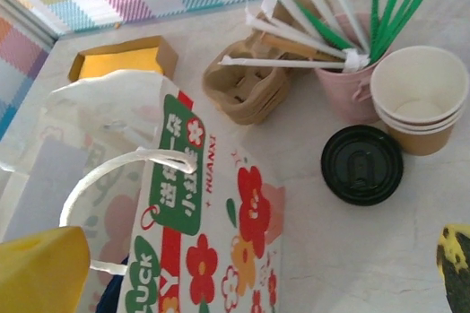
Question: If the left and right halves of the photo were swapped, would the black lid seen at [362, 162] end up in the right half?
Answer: No.

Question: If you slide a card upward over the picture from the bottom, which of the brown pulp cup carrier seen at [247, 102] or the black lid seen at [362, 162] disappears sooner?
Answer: The black lid.

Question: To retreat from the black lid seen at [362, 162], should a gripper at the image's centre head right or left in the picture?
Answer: Left.

